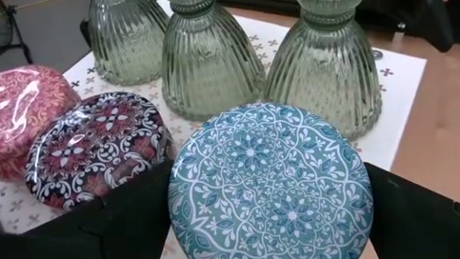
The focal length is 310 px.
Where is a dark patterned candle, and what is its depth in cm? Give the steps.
Location: (101, 147)
Edges: (27, 181), (158, 114)
Span in pixels = √((158 − 27)² + (181 − 114)²) = 147 px
True span ≈ 6.0 cm
Distance from the camera = focal length × true span / span in pixels = 310 × 6.0 / 147 = 12.7 cm
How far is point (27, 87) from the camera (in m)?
0.162
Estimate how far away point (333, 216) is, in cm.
8.4
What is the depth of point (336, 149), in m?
0.094
